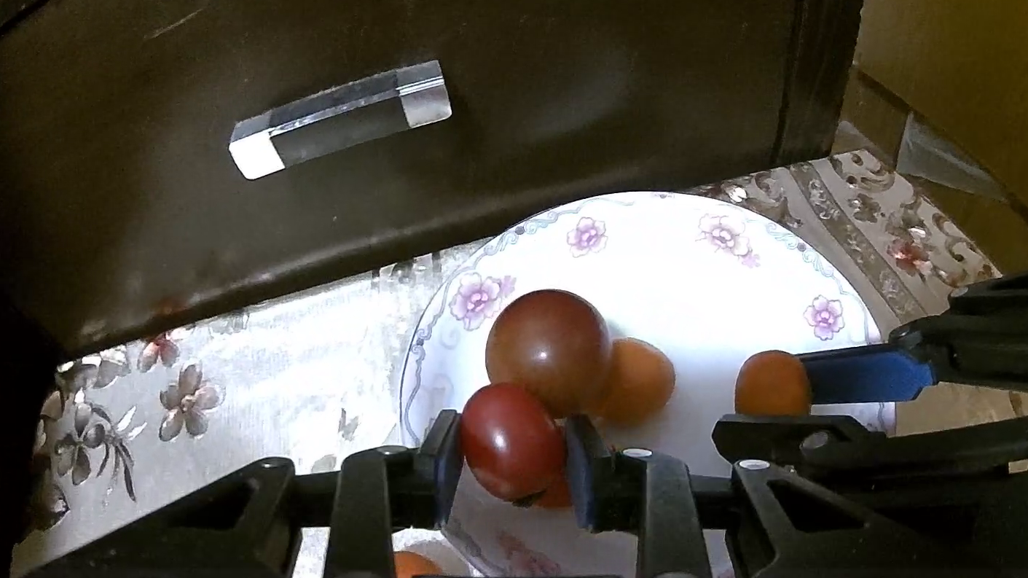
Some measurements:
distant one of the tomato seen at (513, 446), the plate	the plate
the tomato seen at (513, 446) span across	2.5 centimeters
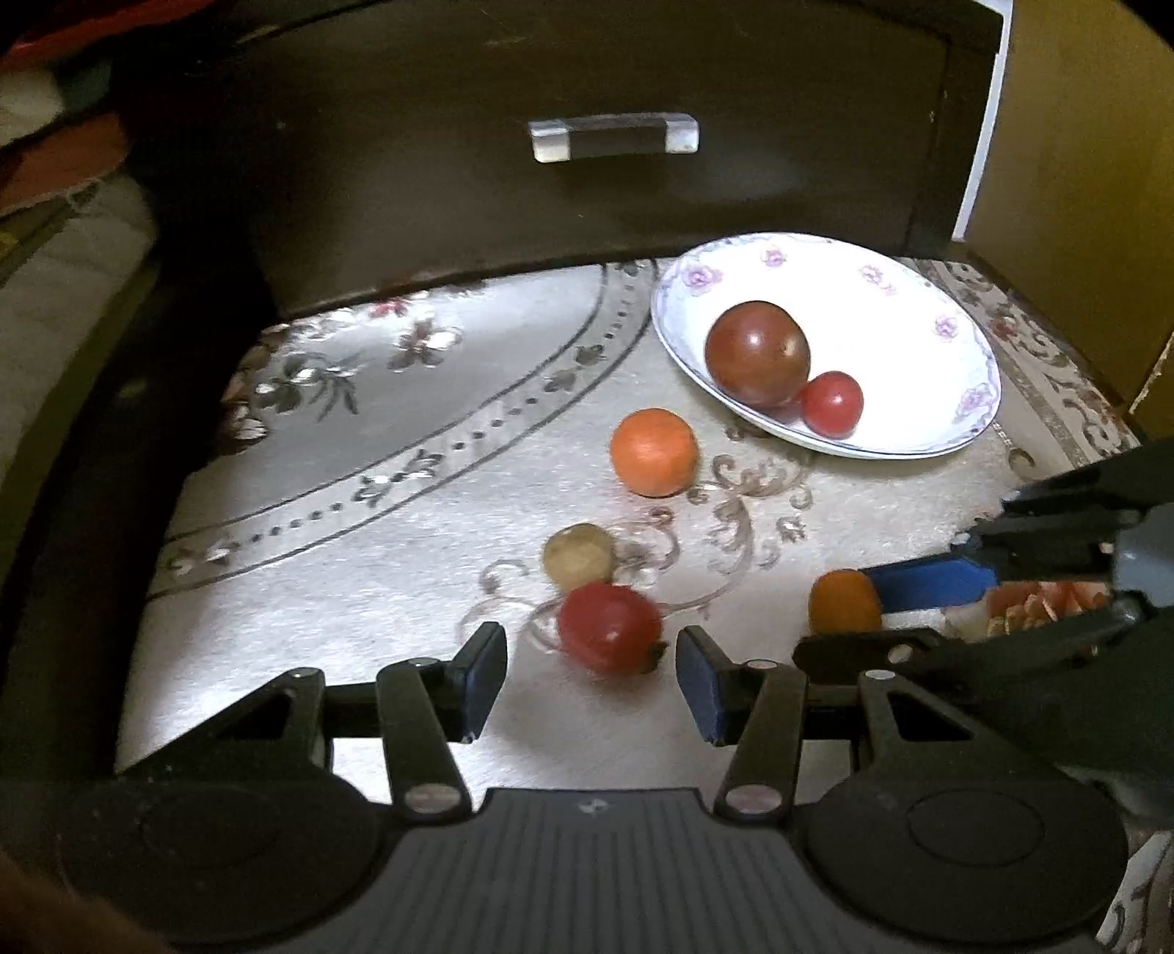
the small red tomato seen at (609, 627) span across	3.2 centimeters
